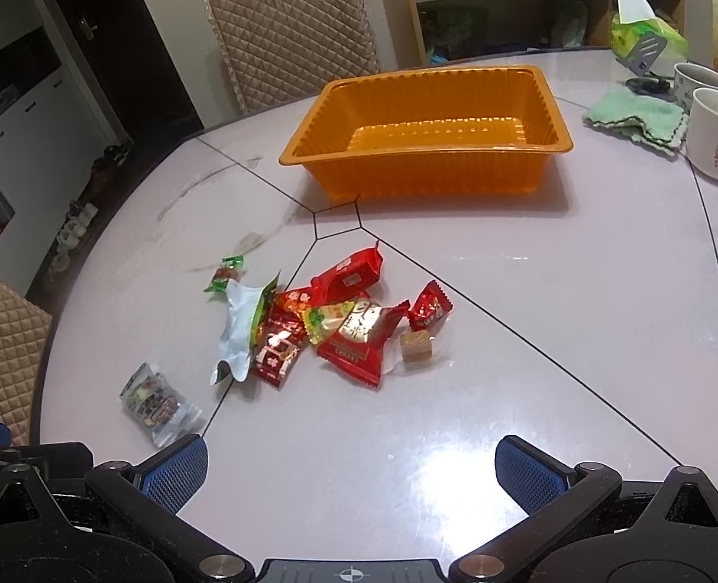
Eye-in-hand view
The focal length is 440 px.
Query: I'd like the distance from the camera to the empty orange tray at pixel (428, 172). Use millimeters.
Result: 412 millimeters from the camera.
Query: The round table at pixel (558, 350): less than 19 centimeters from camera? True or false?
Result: False
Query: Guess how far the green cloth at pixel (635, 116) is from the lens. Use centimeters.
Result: Roughly 41.8 centimeters.
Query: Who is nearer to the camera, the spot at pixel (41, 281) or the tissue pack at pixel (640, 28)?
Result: The tissue pack at pixel (640, 28) is nearer the lens.
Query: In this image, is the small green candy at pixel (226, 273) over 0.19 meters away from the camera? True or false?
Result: True
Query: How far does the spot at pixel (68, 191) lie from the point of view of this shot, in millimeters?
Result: Looks like 2310 millimeters.
